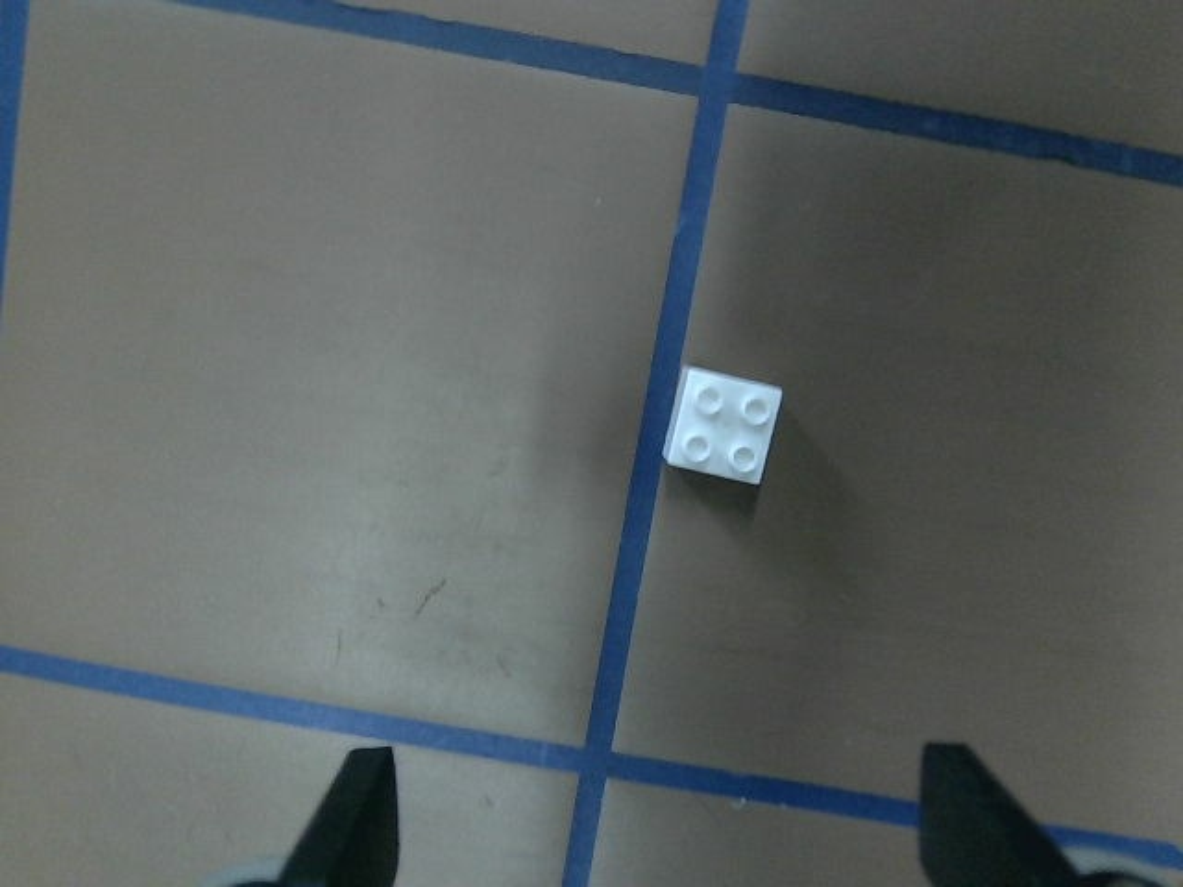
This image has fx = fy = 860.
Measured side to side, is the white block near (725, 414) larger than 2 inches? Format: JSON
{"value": false}
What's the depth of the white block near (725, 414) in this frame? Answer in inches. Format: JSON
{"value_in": 10.6}
